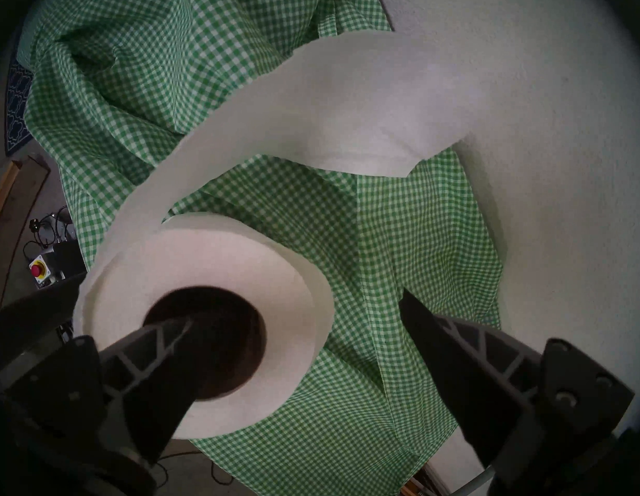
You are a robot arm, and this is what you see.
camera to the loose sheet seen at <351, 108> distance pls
About 0.129m
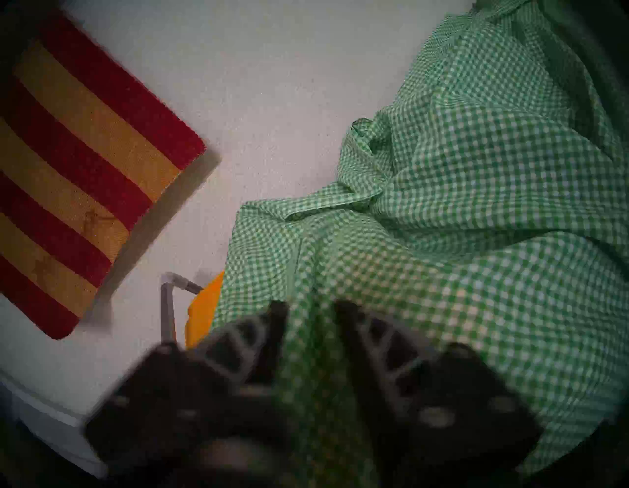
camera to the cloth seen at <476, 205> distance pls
About 0.142m
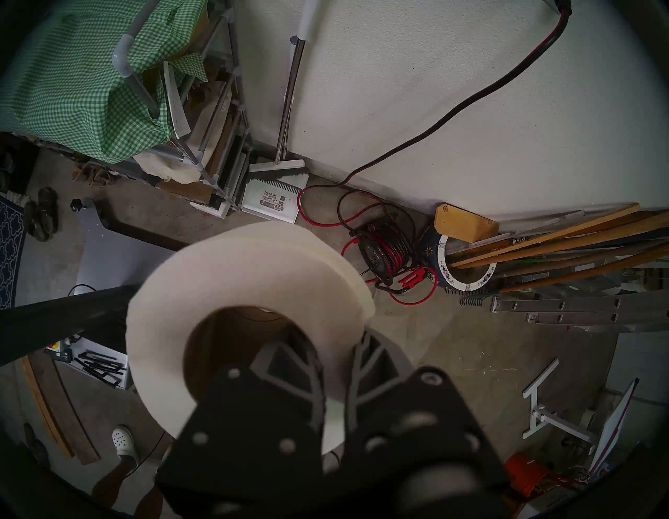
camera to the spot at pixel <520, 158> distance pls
About 0.662m
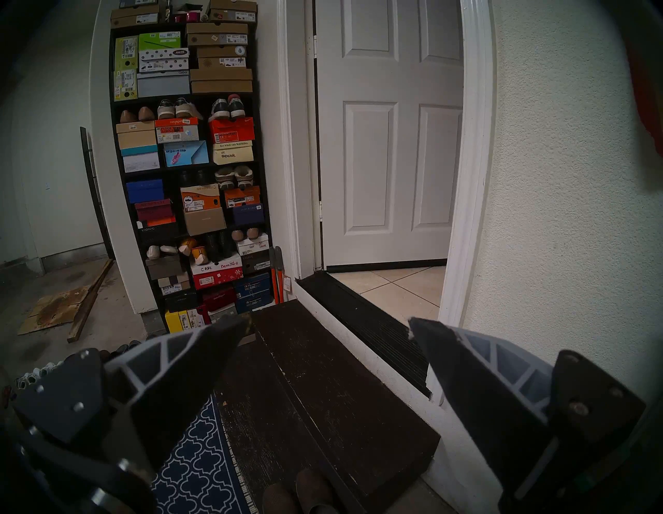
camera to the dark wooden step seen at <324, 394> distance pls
About 0.821m
